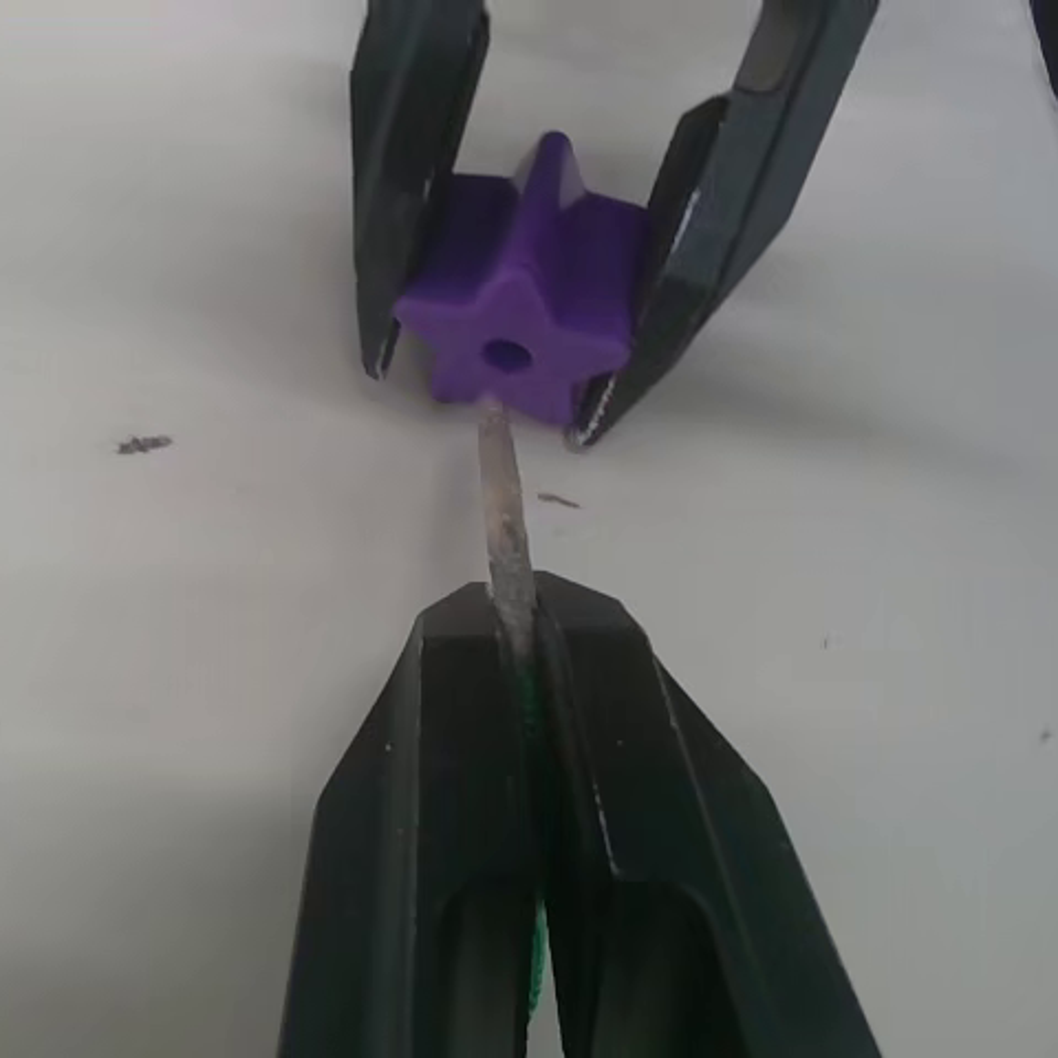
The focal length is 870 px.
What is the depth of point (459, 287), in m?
0.115
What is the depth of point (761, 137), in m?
0.107
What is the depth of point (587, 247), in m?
0.121
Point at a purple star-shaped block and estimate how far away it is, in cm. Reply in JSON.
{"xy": [519, 333], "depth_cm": 11.5}
